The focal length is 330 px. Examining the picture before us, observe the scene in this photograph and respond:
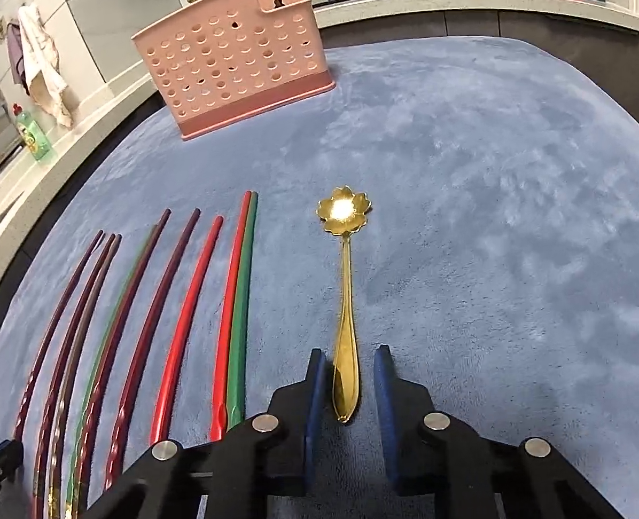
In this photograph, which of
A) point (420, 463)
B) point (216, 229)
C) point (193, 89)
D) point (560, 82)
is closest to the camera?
point (420, 463)

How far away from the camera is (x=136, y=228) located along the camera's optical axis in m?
0.248

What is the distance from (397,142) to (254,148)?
12.5cm

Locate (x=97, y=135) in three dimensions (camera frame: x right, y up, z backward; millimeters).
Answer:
(-439, 246, -508)

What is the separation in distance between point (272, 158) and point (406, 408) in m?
0.215

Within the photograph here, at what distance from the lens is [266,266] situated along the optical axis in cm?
17.4

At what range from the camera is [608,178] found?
0.144 meters

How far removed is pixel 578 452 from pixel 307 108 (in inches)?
13.06

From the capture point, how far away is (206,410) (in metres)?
0.129

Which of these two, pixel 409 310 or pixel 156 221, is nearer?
pixel 409 310

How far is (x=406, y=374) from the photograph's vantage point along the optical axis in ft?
0.381

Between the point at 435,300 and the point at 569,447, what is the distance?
8.3cm

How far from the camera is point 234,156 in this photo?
27.4 cm

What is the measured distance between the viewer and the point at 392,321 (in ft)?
0.434

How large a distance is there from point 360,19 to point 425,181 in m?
0.567

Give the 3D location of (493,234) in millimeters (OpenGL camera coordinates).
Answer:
(83, 13, -144)

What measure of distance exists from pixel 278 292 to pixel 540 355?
120mm

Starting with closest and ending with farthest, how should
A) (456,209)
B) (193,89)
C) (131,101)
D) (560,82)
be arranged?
(456,209) → (560,82) → (193,89) → (131,101)

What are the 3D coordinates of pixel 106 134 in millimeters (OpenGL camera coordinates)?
(-433, 255, -531)

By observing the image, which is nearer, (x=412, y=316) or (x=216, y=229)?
(x=412, y=316)

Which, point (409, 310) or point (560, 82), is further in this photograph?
point (560, 82)

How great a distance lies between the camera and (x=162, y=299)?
0.179 meters

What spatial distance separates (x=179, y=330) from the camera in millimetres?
157
